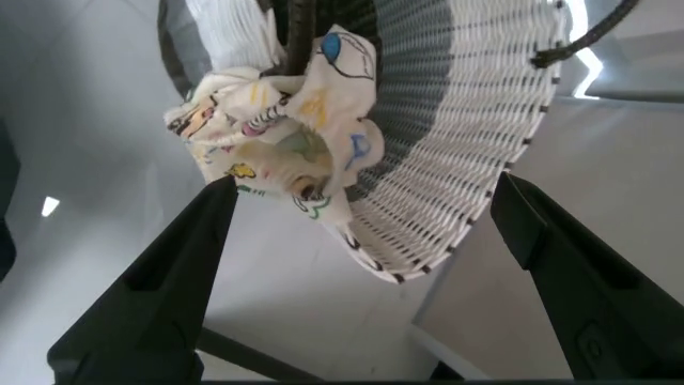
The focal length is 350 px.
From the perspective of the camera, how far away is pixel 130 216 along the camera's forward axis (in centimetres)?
58.5

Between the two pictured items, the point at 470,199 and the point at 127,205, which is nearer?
the point at 470,199

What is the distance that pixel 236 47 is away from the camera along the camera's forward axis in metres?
0.234

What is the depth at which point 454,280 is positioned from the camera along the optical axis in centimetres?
95.6

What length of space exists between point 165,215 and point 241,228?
13.8 cm

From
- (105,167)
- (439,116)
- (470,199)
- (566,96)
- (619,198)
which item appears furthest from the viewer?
(566,96)

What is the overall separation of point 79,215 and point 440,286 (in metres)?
0.851

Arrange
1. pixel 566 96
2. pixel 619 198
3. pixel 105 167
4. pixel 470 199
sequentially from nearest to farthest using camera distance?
pixel 470 199, pixel 105 167, pixel 619 198, pixel 566 96

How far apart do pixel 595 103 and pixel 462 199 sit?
86.2 cm

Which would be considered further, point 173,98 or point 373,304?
point 373,304

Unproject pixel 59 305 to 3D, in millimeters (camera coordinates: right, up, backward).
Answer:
(-467, -187, -566)

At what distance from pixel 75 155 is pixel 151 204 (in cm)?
13.2

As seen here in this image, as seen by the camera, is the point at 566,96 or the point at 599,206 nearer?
the point at 599,206

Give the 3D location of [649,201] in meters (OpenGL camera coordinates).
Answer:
(0.691, -0.020, -0.762)

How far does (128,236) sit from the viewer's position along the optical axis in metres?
0.591

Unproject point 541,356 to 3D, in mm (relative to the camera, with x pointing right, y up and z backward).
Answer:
(445, -363, -756)

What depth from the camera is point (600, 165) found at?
0.859 meters

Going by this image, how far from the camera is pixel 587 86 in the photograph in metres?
1.043

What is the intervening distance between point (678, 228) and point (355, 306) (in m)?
0.715

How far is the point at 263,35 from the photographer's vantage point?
19.8cm

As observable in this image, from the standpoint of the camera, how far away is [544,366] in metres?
0.744

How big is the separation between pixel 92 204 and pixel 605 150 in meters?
1.129

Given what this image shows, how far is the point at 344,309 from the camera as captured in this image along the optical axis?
854 millimetres
